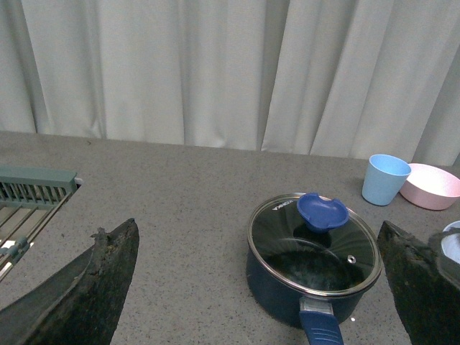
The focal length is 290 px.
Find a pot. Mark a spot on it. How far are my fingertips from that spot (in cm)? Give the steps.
Where the fingertips would meet: at (258, 229), depth ≈ 10.2 cm
Pot: at (309, 277), depth ≈ 31.7 cm
Ahead = object depth - fingertip depth = 31.7 - 10.2 = 21.5 cm
Right of the fingertips ≈ 7.8 cm
Down from the fingertips ≈ 9.2 cm
Straight-line distance = sqrt(ahead^2 + right^2 + down^2) = sqrt(21.5^2 + 7.8^2 + 9.2^2) = 24.7 cm
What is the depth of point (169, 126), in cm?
71.4
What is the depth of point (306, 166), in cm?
68.8
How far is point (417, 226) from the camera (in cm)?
53.7
